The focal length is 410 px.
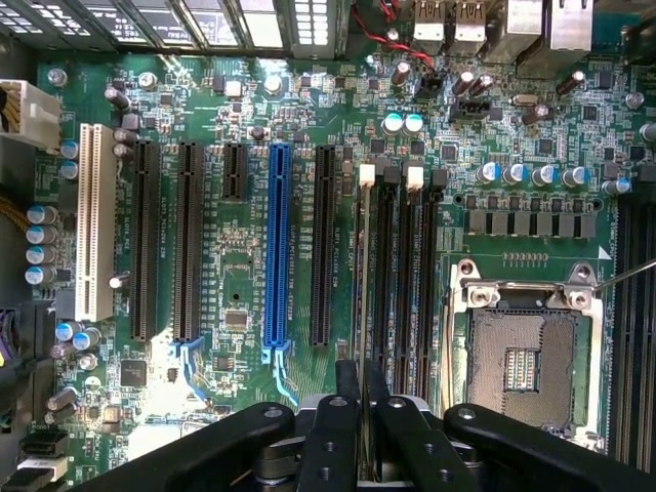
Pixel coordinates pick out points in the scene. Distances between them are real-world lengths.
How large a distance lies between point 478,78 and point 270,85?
0.09 meters

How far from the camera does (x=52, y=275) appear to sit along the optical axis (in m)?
0.19

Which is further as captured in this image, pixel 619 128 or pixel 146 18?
pixel 619 128

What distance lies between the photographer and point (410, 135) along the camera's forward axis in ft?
0.62

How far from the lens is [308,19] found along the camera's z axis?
6.11 inches

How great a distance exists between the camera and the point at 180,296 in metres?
0.18

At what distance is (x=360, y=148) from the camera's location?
0.19 metres

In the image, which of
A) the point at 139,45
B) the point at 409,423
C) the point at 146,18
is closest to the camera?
the point at 409,423

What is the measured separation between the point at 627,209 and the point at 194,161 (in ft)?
0.66

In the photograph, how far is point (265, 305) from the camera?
0.595 feet

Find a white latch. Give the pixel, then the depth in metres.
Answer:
[368,174], 0.170 metres

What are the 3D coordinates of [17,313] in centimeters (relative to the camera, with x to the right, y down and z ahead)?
(-12.7, 2.6, 16.4)

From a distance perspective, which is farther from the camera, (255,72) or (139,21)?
(255,72)

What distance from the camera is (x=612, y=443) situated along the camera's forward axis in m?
0.19

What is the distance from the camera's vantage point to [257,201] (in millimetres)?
189

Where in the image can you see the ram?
(364, 267)

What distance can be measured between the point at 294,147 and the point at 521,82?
11.1 cm

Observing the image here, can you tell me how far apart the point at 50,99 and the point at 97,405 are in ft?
0.47

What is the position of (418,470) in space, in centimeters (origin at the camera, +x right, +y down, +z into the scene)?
(1.7, 4.2, 7.6)

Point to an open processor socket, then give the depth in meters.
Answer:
(523,354), 0.189 meters
